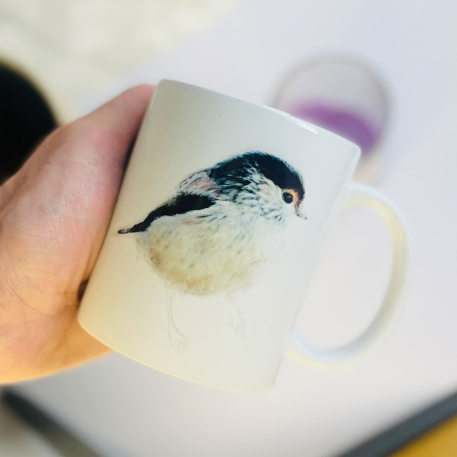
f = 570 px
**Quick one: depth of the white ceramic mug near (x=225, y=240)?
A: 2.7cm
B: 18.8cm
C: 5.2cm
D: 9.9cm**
B

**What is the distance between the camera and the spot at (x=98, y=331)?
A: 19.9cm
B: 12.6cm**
A

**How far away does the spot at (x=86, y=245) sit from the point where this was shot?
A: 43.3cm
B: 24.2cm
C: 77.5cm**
B

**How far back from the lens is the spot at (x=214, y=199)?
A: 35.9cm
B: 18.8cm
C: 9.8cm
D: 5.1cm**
B

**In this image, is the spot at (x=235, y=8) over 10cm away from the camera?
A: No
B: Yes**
B

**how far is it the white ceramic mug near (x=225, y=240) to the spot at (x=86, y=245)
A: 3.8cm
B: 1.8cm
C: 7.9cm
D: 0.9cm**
C

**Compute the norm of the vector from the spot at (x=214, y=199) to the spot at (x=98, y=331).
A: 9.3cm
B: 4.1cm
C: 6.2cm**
C

